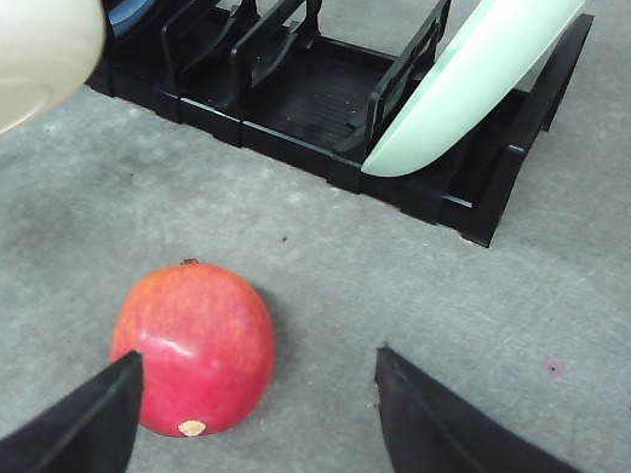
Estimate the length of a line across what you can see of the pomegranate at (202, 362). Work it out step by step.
Real size ≈ 7.9 cm
Edge pixels: (156, 269), (233, 425)
Apparent size = √((233 - 156)² + (425 - 269)²) = 174 px
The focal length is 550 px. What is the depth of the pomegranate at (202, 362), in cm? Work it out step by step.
Depth = focal length × real size / apparent size = 550 × 7.9 / 174 = 25.0 cm
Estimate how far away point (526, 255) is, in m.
0.313
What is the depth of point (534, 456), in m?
0.080
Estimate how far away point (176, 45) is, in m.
0.368
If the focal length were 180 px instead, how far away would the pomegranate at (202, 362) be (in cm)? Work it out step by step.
Depth = focal length × real size / apparent size = 180 × 7.9 / 174 = 8.2 cm
